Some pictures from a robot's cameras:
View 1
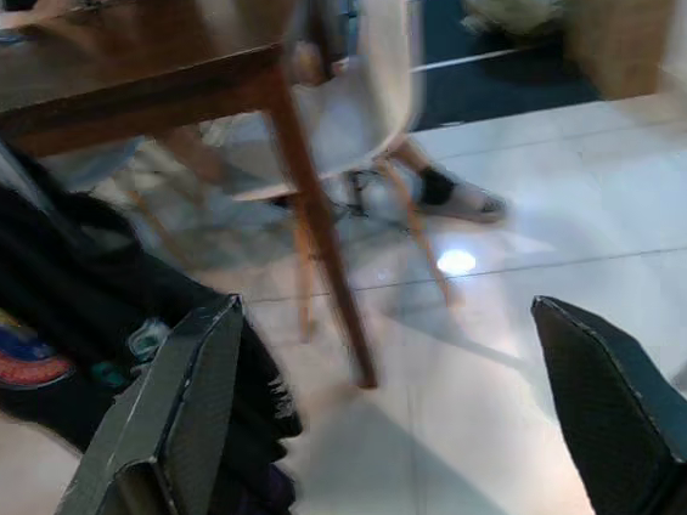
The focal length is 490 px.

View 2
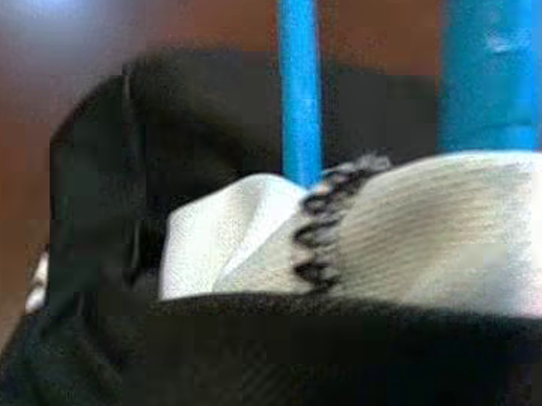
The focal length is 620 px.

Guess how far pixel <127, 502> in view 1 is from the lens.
6.7 centimetres.
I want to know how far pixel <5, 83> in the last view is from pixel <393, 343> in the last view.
31.5 centimetres.
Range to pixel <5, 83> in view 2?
32.4 centimetres.
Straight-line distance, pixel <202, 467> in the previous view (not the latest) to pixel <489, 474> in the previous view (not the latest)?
86.8 centimetres.
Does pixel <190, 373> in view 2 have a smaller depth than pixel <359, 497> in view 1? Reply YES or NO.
YES.
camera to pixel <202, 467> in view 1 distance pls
8.3 centimetres.
